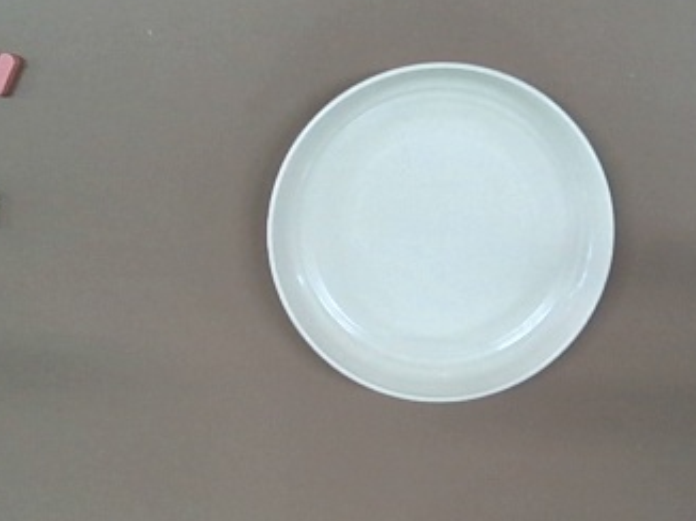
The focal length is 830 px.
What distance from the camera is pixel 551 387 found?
0.51 meters

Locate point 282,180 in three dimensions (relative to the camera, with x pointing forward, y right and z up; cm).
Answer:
(47.5, -3.6, 4.4)

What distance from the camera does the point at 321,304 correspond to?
498mm

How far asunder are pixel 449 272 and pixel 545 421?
0.12 meters

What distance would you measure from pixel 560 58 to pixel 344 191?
0.473 ft

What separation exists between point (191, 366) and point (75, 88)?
0.18 m

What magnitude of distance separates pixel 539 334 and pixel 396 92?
0.543 feet

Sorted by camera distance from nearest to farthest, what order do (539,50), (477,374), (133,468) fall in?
1. (539,50)
2. (477,374)
3. (133,468)

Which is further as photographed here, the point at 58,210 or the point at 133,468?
the point at 133,468

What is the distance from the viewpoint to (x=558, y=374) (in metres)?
0.51

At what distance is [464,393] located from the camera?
0.50m

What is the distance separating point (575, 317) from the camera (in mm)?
482

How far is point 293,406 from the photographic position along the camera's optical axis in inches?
20.80

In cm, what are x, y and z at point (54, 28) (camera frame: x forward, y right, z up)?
(48.4, -16.2, 12.8)

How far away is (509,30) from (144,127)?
216 mm

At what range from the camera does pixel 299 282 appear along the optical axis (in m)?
0.49

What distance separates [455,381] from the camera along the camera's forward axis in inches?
19.71

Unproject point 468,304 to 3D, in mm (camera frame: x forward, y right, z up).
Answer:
(501, 74, -27)

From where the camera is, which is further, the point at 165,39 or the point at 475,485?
the point at 475,485

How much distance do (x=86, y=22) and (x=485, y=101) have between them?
227mm

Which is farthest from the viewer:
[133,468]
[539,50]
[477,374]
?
[133,468]

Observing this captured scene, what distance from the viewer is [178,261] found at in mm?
512
